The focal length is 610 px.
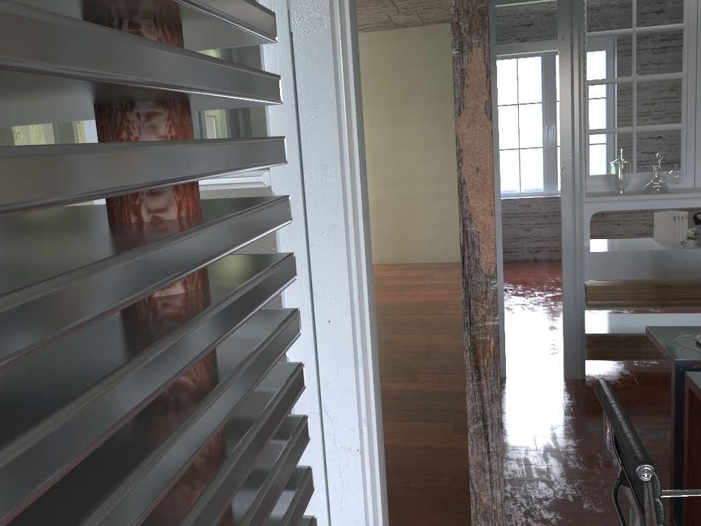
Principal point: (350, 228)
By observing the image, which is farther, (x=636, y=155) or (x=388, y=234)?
(x=388, y=234)

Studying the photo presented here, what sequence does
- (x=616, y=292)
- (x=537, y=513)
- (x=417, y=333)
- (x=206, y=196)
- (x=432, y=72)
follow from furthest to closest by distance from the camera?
(x=432, y=72)
(x=417, y=333)
(x=616, y=292)
(x=537, y=513)
(x=206, y=196)

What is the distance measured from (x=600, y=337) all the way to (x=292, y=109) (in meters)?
3.24

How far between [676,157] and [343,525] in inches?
138

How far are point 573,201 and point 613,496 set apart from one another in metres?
2.60

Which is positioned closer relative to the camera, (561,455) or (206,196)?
(206,196)

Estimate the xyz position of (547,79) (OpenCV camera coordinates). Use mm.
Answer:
(2408, -1826, 7416)

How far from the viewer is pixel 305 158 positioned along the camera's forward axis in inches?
57.6

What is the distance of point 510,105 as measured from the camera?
24.8 feet

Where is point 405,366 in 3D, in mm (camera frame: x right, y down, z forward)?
(404, 1010, 4447)

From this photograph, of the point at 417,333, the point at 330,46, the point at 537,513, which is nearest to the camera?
the point at 330,46

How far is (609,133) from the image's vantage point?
4.07m

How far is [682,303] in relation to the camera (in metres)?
3.83

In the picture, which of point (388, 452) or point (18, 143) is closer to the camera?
point (18, 143)

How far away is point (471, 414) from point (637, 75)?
3495 mm

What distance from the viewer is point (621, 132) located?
4.06 m

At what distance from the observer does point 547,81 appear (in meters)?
7.41

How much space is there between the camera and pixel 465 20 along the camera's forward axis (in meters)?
1.09

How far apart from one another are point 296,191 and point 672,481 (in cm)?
208

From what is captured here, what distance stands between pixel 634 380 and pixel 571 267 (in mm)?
846

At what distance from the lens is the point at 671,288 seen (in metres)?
3.85

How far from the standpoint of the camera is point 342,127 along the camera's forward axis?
4.75ft

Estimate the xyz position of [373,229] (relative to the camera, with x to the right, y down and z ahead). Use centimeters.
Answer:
(30, 0, 802)
